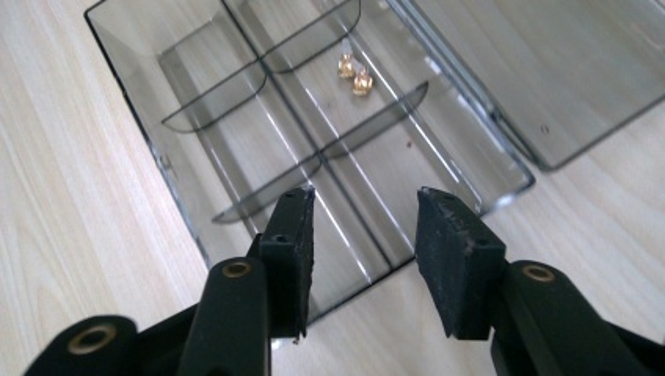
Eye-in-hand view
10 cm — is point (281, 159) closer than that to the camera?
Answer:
no
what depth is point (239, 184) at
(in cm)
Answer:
Depth: 18.6 cm.
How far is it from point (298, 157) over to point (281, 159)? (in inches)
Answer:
approx 0.4 in
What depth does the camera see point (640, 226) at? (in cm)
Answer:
It's roughly 15.6 cm from the lens.
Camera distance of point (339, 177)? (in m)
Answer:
Point (339, 177) sits about 0.179 m away.
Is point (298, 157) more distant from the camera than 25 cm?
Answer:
no
